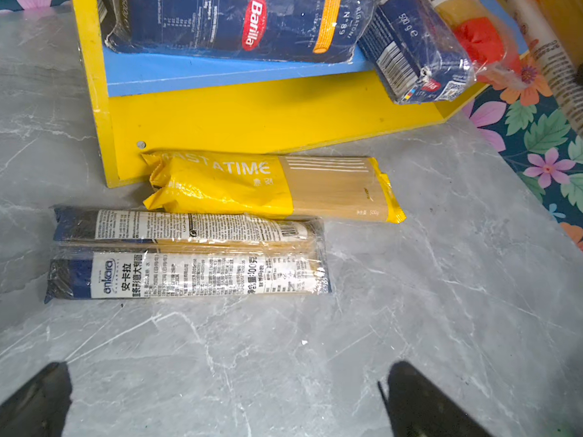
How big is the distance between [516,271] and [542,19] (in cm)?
29.2

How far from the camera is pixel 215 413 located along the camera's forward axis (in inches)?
11.25

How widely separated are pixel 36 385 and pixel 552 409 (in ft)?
1.70

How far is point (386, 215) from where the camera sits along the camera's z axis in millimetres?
414

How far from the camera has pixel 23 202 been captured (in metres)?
0.27

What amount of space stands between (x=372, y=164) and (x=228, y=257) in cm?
23.0

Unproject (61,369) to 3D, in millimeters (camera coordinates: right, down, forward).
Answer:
(-62, 38, 81)

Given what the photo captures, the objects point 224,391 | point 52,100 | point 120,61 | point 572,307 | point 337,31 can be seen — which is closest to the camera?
point 120,61

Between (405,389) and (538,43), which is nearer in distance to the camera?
(405,389)

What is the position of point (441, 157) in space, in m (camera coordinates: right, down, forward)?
(0.215, -0.087, 0.530)

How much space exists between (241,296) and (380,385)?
0.16m

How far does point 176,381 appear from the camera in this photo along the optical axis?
0.28 metres

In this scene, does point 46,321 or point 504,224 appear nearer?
point 46,321

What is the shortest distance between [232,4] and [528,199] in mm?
542

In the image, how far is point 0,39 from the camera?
0.32 m

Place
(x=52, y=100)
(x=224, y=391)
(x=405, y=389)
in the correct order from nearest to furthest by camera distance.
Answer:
(x=405, y=389)
(x=224, y=391)
(x=52, y=100)

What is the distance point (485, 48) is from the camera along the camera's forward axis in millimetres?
313

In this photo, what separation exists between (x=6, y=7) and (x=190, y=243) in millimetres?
392

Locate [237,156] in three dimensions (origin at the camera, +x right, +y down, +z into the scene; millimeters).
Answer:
(-63, -65, 356)

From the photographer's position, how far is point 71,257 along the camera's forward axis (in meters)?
0.25

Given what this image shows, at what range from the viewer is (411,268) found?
430 mm

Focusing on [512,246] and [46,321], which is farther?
[512,246]

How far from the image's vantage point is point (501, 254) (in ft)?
1.63
